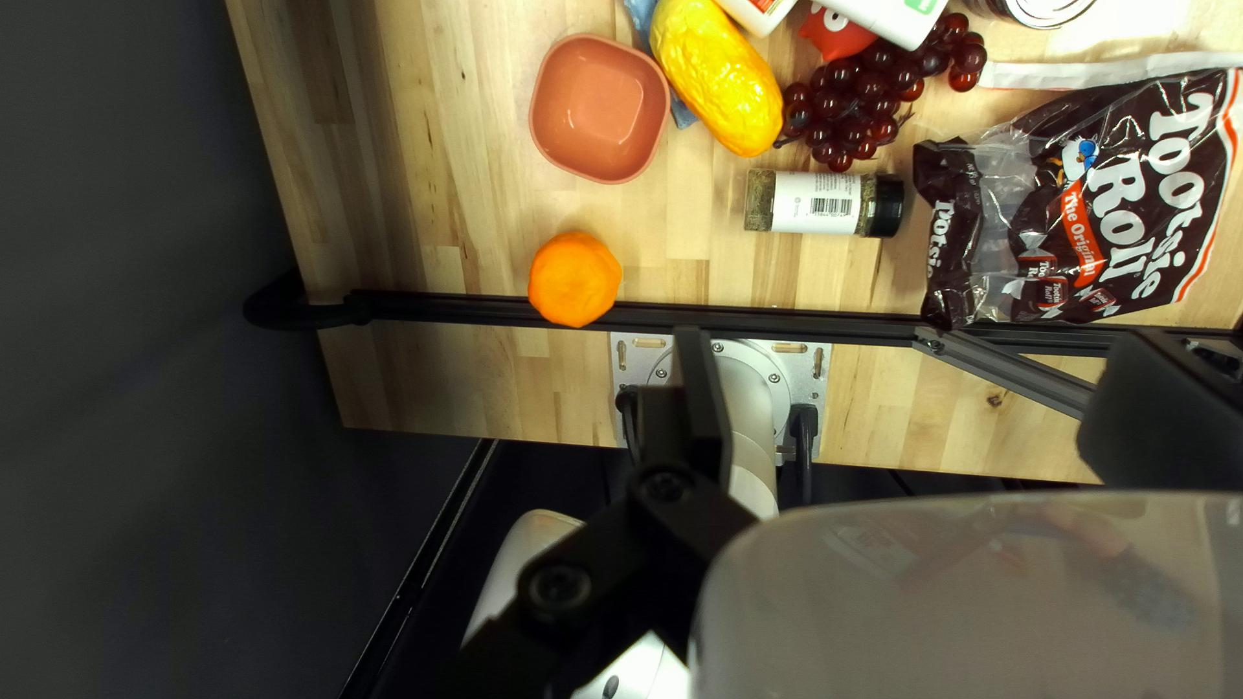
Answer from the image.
Would the pink bowl make it through a 50mm-wide passage? No
Would the spice jar @ column 800, row 202 make it through a 30mm-wide passage? No
